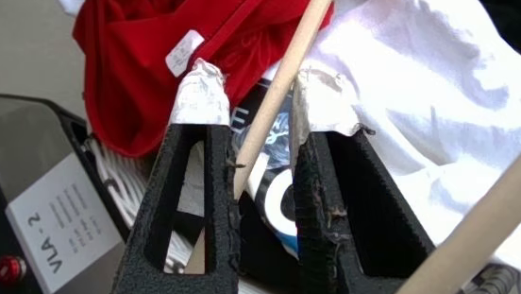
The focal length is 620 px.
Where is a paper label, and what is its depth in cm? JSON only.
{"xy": [59, 219], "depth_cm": 57.3}
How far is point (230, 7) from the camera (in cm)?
38.6
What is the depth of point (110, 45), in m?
0.426
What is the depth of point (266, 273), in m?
0.427
